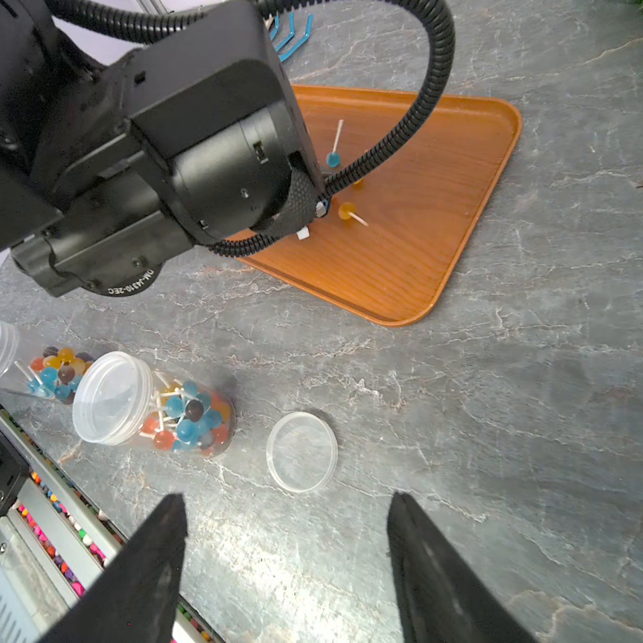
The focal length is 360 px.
From the camera's view, relative to the plastic jar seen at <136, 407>, the brown tray seen at <379, 269> is on the right.
In this shot, the vertical image direction of the brown tray seen at <379, 269> with respect to the plastic jar is up.
